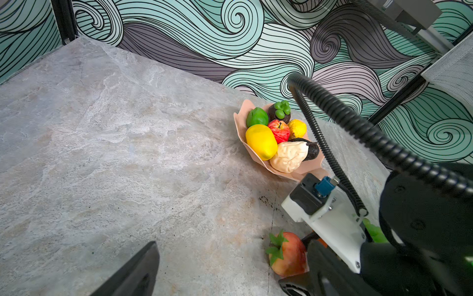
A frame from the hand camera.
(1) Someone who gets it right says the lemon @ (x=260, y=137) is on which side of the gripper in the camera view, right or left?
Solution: right
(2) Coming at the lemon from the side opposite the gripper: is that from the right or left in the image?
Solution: right
